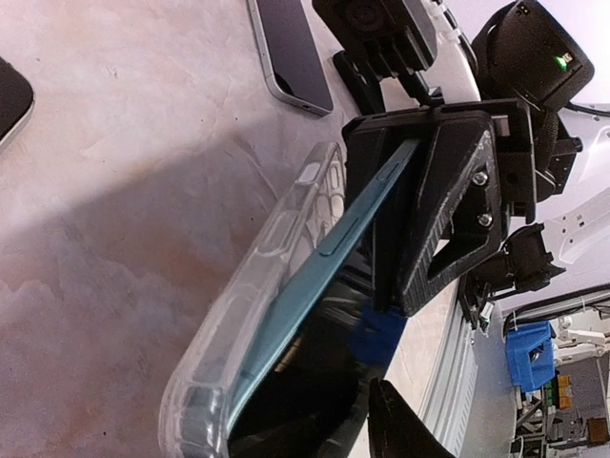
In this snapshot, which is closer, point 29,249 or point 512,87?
point 29,249

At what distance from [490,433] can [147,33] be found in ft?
2.10

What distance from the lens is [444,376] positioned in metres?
0.31

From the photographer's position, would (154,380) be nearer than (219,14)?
Yes

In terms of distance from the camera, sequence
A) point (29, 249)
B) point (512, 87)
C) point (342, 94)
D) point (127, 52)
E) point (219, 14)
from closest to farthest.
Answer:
point (29, 249) → point (127, 52) → point (512, 87) → point (219, 14) → point (342, 94)

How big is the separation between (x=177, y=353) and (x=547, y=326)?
31.39 inches

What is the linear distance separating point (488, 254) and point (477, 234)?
0.01 meters

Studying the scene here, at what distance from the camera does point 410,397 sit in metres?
0.24

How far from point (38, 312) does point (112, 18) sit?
0.14m

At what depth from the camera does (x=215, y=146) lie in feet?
0.52

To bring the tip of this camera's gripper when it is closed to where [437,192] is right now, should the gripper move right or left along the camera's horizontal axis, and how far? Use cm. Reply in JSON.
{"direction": "right", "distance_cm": 4.4}

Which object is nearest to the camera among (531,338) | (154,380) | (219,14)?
(154,380)

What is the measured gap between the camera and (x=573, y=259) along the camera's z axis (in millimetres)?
411

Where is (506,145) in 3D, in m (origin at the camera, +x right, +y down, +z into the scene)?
(0.092, -0.038, 0.132)

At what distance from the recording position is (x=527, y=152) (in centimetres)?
12.4

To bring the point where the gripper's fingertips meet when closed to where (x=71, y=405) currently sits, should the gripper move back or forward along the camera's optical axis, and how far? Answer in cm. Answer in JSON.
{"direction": "back", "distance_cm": 1.7}

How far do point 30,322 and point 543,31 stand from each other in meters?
0.27

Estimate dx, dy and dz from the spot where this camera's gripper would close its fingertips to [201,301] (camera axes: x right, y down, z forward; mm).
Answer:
(-43, -22, 35)

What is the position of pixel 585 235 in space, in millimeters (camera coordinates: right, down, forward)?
(437, 9, 400)

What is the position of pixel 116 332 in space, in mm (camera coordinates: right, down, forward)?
(-64, 35, 98)

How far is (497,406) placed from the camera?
0.48 meters

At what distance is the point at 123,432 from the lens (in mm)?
87

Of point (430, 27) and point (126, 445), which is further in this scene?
point (430, 27)

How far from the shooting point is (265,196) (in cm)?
17.7

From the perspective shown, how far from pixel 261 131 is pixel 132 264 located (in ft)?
0.37

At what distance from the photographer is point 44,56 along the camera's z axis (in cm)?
9.4

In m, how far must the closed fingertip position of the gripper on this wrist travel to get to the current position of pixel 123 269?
0.08
